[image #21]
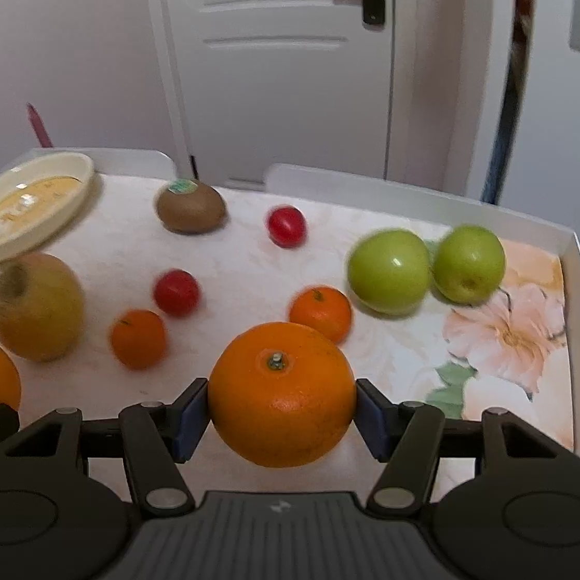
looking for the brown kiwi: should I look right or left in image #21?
left
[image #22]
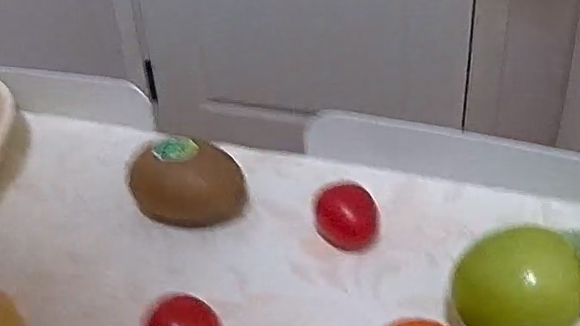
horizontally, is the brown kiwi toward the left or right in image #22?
left
